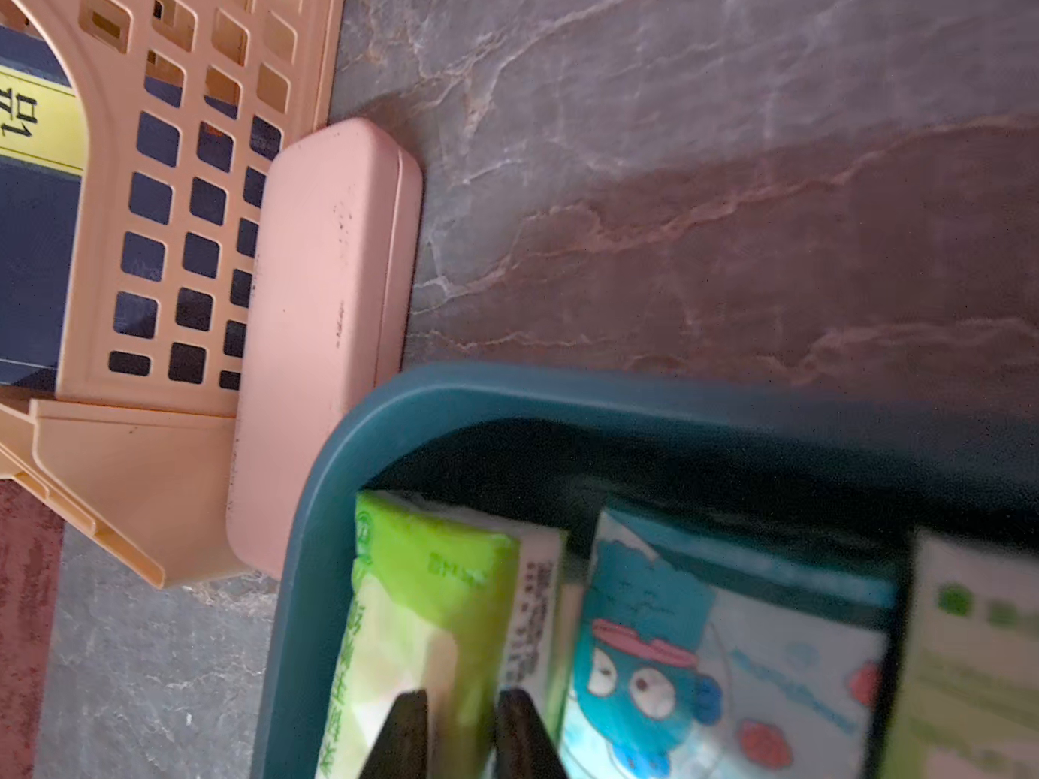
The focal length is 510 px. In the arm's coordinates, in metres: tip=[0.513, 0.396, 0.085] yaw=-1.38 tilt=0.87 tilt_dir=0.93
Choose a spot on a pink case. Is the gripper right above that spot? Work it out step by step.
Pink case: at (320, 320)
Going straight down, the gripper lands at: (456, 721)
Error right in the image ~ -0.088 m
Error up in the image ~ 0.100 m
Image right, in the arm's axes = (cos(yaw), sin(yaw)) = (cos(-1.38), sin(-1.38)) = (0.190, -0.982)
Image up, in the arm's axes = (-sin(yaw), cos(yaw)) = (0.982, 0.190)
Move = error right * image right + error up * image up = -0.088 * (0.190, -0.982) + 0.100 * (0.982, 0.190) = (0.081, 0.105) m
Goal = tip + move = (0.513, 0.396) + (0.081, 0.105) = (0.594, 0.501) m
Distance to move = sqrt(0.081**2 + 0.105**2) = 0.133 m
Lined up (within 0.02 m)? 0.133 >= 0.02, so no
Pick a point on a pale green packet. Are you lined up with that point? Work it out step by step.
Pale green packet: at (1022, 694)
Going straight down, the gripper lands at: (456, 721)
Error right in the image ~ 0.078 m
Error up in the image ~ 0.013 m
Image right, in the arm's axes = (cos(yaw), sin(yaw)) = (cos(-1.38), sin(-1.38)) = (0.190, -0.982)
Image up, in the arm's axes = (-sin(yaw), cos(yaw)) = (0.982, 0.190)
Move = error right * image right + error up * image up = 0.078 * (0.190, -0.982) + 0.013 * (0.982, 0.190) = (0.028, -0.074) m
Goal = tip + move = (0.513, 0.396) + (0.028, -0.074) = (0.541, 0.322) m
Distance to move = sqrt(0.028**2 + (-0.074)**2) = 0.079 m
Lined up (within 0.02 m)? 0.079 >= 0.02, so no
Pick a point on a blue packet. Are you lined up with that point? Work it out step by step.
Blue packet: at (716, 664)
Going straight down, the gripper lands at: (456, 721)
Error right in the image ~ 0.039 m
Error up in the image ~ 0.010 m
Image right, in the arm's axes = (cos(yaw), sin(yaw)) = (cos(-1.38), sin(-1.38)) = (0.190, -0.982)
Image up, in the arm's axes = (-sin(yaw), cos(yaw)) = (0.982, 0.190)
Move = error right * image right + error up * image up = 0.039 * (0.190, -0.982) + 0.010 * (0.982, 0.190) = (0.017, -0.036) m
Goal = tip + move = (0.513, 0.396) + (0.017, -0.036) = (0.530, 0.360) m
Distance to move = sqrt(0.017**2 + (-0.036)**2) = 0.040 m
Lined up (within 0.02 m)? 0.040 >= 0.02, so no
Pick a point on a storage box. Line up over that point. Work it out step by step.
Storage box: at (333, 460)
Going straight down, the gripper lands at: (456, 721)
Error right in the image ~ -0.036 m
Error up in the image ~ 0.048 m
Image right, in the arm's axes = (cos(yaw), sin(yaw)) = (cos(-1.38), sin(-1.38)) = (0.190, -0.982)
Image up, in the arm's axes = (-sin(yaw), cos(yaw)) = (0.982, 0.190)
Move = error right * image right + error up * image up = -0.036 * (0.190, -0.982) + 0.048 * (0.982, 0.190) = (0.040, 0.044) m
Goal = tip + move = (0.513, 0.396) + (0.040, 0.044) = (0.553, 0.440) m
Distance to move = sqrt(0.040**2 + 0.044**2) = 0.059 m
Lined up before moving (within 0.02 m)? 0.059 >= 0.02, so no
